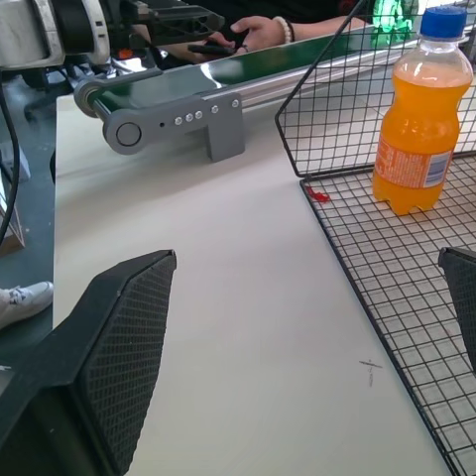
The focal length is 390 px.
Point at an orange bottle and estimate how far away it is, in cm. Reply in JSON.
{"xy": [418, 123], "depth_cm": 29.0}
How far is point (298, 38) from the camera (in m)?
0.83
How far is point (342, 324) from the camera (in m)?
0.26
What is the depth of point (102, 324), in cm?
6.4
